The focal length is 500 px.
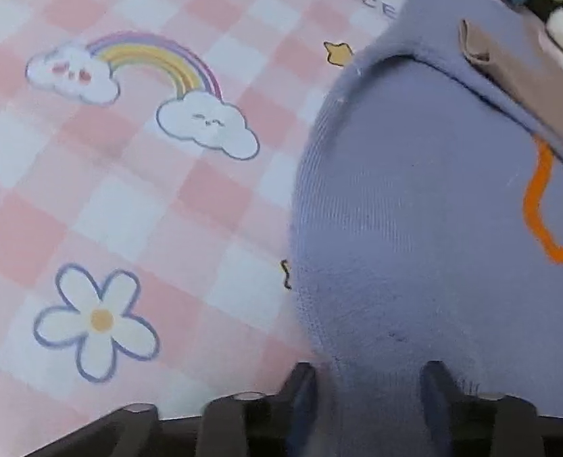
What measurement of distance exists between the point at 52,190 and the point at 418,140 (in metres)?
0.171

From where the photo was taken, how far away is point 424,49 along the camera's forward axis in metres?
0.280

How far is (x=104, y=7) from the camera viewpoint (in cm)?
21.2

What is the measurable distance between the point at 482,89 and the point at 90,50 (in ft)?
0.721

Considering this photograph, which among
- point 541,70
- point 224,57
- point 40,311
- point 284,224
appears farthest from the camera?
point 541,70

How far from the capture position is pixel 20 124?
0.167 metres

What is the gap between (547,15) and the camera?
46.7 cm

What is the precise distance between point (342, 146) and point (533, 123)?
146mm

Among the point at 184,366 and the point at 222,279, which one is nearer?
the point at 184,366

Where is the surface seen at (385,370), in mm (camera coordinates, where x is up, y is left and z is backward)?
(-48, -35, -165)

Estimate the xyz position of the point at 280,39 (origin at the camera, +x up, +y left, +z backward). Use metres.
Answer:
(0.098, 0.003, -0.251)

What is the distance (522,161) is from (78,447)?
272mm

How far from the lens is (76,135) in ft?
0.576

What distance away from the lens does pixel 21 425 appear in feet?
0.402

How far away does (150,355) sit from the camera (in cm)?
14.9

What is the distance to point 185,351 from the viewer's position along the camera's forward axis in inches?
6.09

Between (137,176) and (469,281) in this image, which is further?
(469,281)

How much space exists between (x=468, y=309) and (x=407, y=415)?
0.211 ft

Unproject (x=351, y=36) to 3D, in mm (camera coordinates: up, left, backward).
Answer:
(113, -38, -281)

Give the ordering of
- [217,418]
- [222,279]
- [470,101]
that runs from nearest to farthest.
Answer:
[217,418]
[222,279]
[470,101]

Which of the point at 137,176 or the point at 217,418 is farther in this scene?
the point at 137,176

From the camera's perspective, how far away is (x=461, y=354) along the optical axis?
18.0cm

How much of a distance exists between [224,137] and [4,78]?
0.096m
